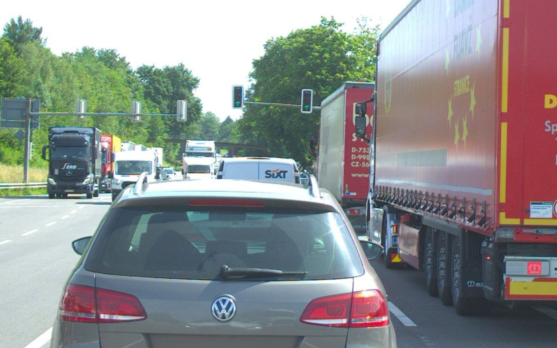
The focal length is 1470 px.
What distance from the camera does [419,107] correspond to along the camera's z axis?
21.1m

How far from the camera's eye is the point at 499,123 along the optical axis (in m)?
13.3

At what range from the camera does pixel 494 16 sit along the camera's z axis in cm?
1421

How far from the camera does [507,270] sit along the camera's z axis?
13175mm

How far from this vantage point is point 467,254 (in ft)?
53.2

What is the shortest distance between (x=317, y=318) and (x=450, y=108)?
1086 cm

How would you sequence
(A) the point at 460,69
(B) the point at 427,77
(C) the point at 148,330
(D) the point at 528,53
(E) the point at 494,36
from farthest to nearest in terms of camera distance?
(B) the point at 427,77 → (A) the point at 460,69 → (E) the point at 494,36 → (D) the point at 528,53 → (C) the point at 148,330

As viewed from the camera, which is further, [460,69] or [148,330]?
[460,69]

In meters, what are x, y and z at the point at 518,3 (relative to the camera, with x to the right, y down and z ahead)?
(2.11, -1.49, 12.90)

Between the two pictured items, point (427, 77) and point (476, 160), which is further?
point (427, 77)

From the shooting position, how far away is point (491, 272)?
50.3 feet

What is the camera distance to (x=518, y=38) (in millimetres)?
12919

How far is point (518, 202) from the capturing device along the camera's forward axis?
507 inches

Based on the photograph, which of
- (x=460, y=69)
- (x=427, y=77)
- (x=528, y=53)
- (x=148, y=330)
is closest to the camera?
(x=148, y=330)

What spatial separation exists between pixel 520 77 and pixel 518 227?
4.25 feet

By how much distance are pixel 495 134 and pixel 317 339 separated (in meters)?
7.45

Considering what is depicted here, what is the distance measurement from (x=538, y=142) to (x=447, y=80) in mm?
4981

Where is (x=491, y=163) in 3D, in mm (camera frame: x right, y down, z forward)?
(2051, -95, 14145)

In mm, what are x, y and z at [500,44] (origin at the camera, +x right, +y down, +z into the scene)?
(2031, -1177, 13465)

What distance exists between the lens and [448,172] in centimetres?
1751

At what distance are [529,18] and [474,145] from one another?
8.44 feet

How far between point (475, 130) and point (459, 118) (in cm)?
151

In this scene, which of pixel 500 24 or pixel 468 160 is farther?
pixel 468 160
